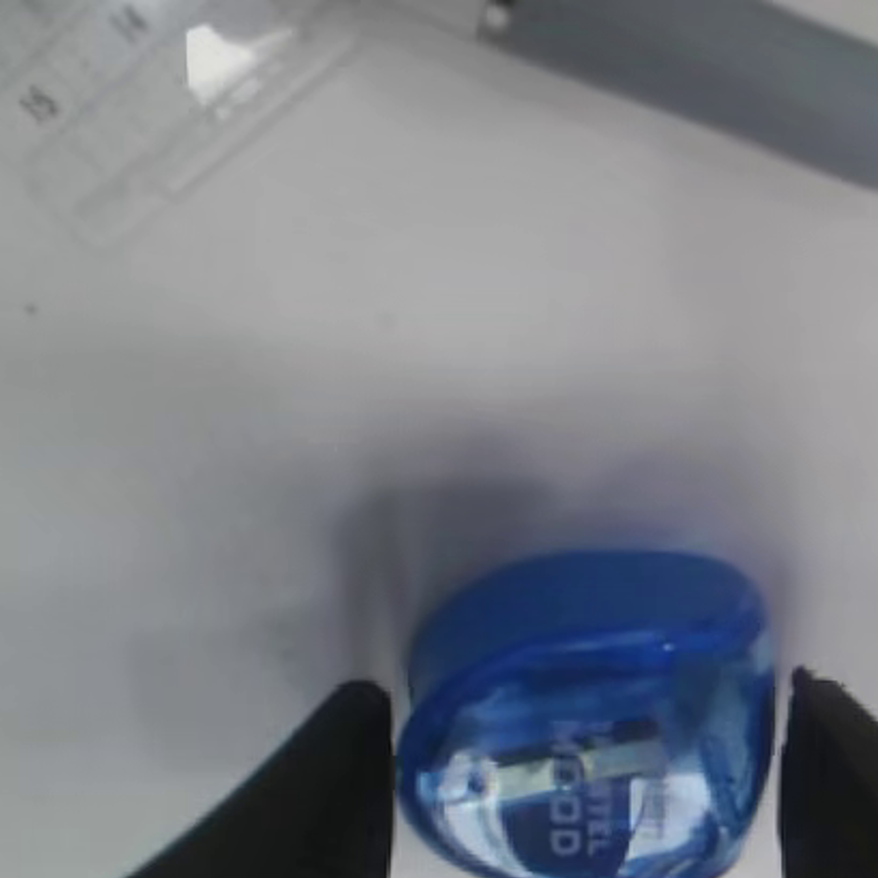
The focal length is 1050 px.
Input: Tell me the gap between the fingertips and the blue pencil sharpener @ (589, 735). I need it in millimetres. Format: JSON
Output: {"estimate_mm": 16}
